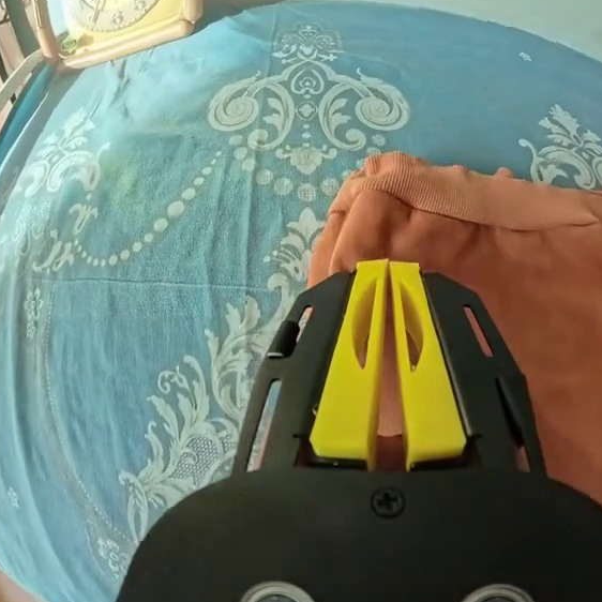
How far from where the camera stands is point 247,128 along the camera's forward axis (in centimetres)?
37.2

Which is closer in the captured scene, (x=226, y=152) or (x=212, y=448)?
(x=212, y=448)

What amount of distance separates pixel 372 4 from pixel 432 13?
139 millimetres

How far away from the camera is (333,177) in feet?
1.10

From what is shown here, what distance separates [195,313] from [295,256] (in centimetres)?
12.0

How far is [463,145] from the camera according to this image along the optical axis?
327 mm

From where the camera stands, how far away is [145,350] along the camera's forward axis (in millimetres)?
307

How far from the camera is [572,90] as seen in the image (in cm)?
34.0

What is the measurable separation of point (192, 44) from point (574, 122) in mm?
764

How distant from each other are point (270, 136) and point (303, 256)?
7.13 inches

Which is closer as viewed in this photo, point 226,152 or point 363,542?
point 363,542

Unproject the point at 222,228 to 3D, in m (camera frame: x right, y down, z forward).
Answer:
(-0.091, -0.079, 0.333)

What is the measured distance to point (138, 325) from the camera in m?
0.32

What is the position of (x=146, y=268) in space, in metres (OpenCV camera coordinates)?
(-0.181, -0.034, 0.332)

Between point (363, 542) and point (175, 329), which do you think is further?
point (175, 329)

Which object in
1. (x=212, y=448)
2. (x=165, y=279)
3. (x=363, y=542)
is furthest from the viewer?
(x=165, y=279)

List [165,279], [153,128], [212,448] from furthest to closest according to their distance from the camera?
[153,128] > [165,279] > [212,448]

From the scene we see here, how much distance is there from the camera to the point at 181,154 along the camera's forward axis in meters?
0.38

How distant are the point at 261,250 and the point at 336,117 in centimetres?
21.4

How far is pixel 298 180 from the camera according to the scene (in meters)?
0.34

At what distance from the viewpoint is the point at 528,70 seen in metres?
0.36

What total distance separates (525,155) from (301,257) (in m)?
0.35

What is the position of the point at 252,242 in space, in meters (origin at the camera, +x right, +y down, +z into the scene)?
(-0.054, -0.062, 0.324)
